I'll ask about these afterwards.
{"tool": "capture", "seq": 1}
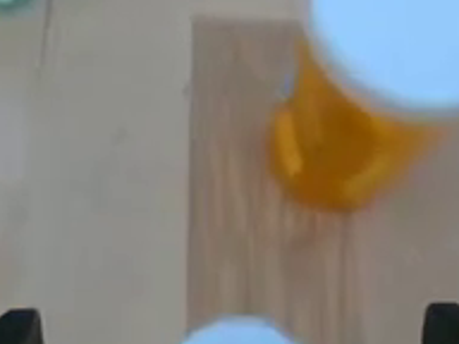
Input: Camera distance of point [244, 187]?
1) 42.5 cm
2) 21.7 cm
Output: 2) 21.7 cm
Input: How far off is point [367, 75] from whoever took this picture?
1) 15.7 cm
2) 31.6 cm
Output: 1) 15.7 cm
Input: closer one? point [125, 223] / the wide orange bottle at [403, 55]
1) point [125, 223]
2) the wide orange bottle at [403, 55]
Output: 2) the wide orange bottle at [403, 55]
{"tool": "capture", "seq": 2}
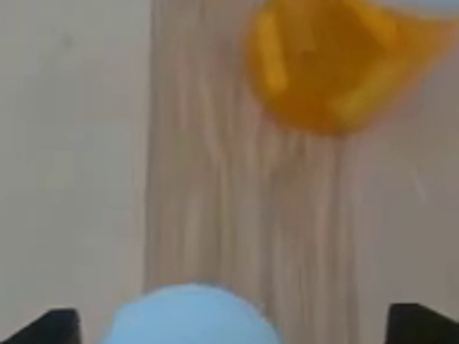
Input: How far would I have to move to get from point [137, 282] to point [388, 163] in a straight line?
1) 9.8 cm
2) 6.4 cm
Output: 2) 6.4 cm
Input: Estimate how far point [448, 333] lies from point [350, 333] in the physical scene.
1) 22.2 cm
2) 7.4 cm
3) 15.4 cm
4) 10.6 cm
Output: 2) 7.4 cm
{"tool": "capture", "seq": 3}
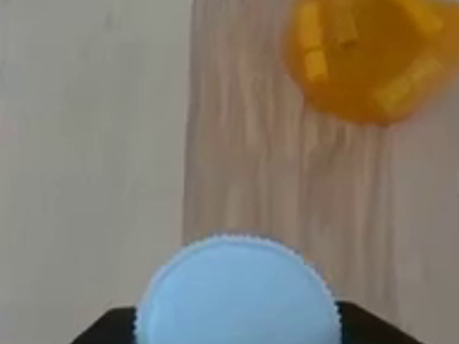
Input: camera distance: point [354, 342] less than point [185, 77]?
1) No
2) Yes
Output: 2) Yes
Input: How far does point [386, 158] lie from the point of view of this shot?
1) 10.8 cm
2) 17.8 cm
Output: 2) 17.8 cm
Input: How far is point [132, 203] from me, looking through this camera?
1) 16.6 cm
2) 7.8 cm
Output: 1) 16.6 cm
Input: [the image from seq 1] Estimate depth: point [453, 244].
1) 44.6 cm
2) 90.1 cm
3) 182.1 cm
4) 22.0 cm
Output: 4) 22.0 cm
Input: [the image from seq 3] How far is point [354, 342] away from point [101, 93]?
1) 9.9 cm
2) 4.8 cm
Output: 1) 9.9 cm
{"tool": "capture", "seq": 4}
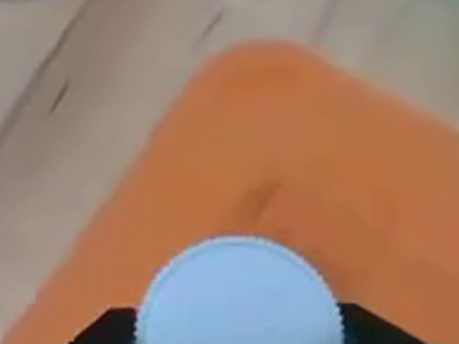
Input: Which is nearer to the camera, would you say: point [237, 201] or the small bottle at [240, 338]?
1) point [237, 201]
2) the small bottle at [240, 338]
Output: 2) the small bottle at [240, 338]
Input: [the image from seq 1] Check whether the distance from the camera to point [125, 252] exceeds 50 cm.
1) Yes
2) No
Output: 2) No
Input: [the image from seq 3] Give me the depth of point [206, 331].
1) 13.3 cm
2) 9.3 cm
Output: 2) 9.3 cm
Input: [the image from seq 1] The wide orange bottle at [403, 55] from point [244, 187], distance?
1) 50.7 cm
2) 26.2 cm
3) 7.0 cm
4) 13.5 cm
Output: 3) 7.0 cm
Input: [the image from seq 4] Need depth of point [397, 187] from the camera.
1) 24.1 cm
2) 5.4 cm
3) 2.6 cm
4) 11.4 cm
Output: 1) 24.1 cm
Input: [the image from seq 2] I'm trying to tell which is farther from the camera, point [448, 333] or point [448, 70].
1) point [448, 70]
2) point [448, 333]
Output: 1) point [448, 70]
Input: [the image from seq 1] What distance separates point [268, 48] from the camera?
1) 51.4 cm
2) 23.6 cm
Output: 2) 23.6 cm
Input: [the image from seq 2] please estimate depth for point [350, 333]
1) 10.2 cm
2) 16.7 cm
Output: 2) 16.7 cm
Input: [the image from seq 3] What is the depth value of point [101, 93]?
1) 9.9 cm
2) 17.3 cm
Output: 2) 17.3 cm
